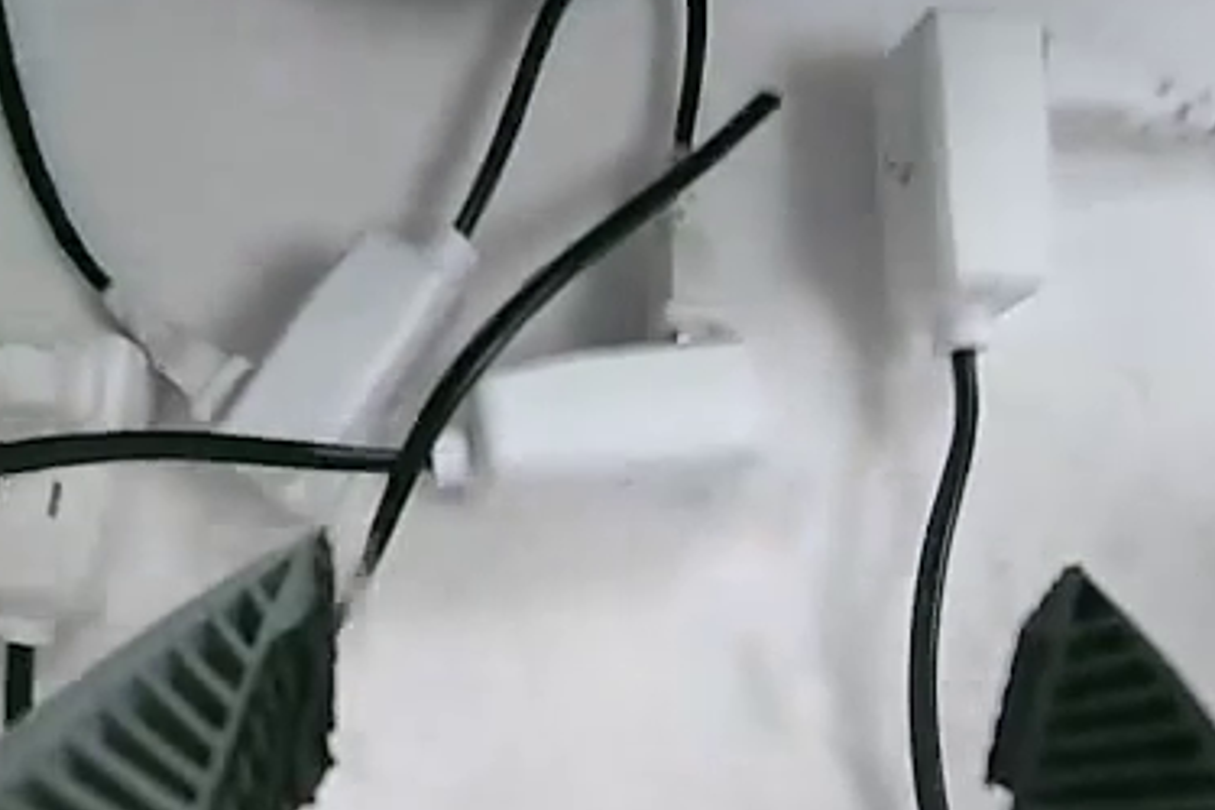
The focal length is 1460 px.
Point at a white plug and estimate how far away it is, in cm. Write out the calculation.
Pixel: (960, 89)
Opposite edges: (965, 14), (965, 348)
Span in the image = 348 - 14 = 334 px
Real span ≈ 5.8 cm
Distance from the camera = focal length × real span / span in the image = 1460 × 5.8 / 334 = 25.4 cm
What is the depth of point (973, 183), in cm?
25.1
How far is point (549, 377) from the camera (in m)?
0.237
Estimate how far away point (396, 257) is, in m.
0.255
